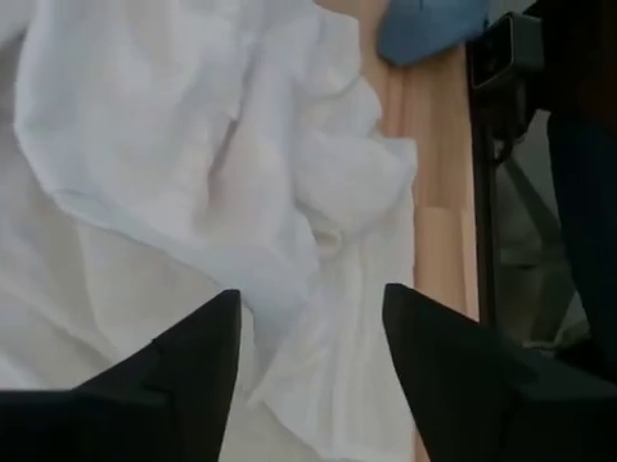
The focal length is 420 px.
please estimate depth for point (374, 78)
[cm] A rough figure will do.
roughly 35 cm
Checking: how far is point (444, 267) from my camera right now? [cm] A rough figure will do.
roughly 33 cm
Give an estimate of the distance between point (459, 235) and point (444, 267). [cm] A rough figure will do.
roughly 3 cm
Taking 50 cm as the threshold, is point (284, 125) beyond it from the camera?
no
